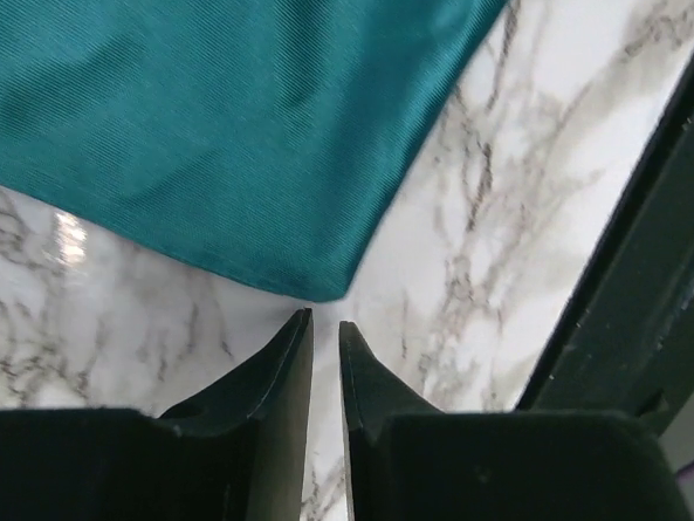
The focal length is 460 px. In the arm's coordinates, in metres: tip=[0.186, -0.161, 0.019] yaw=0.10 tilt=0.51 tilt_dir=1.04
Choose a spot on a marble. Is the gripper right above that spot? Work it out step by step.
Marble: pixel (83, 317)
Going straight down, the gripper lands at: (315, 317)
Offset right in the image ≈ -0.068 m
Offset up in the image ≈ 0.015 m
Image right, in the arm's axes = (cos(yaw), sin(yaw)) = (cos(0.10), sin(0.10)) = (0.995, 0.100)
Image up, in the arm's axes = (-sin(yaw), cos(yaw)) = (-0.100, 0.995)
Move = offset right × image right + offset up × image up = -0.068 × (0.995, 0.100) + 0.015 × (-0.100, 0.995) = (-0.069, 0.008) m
New position = tip + move = (0.186, -0.161) + (-0.069, 0.008) = (0.117, -0.153) m
Length of the move = √((-0.069)² + 0.008²) = 0.069 m
Lined up (within 0.02 m)? 0.069 ≥ 0.02, so no
